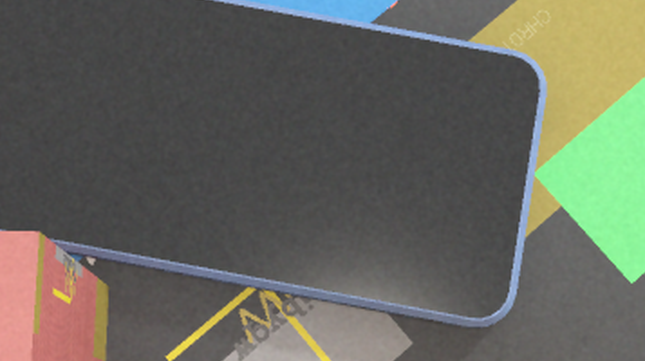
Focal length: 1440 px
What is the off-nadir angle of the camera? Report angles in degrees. 10
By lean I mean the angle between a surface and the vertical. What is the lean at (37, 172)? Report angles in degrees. 90
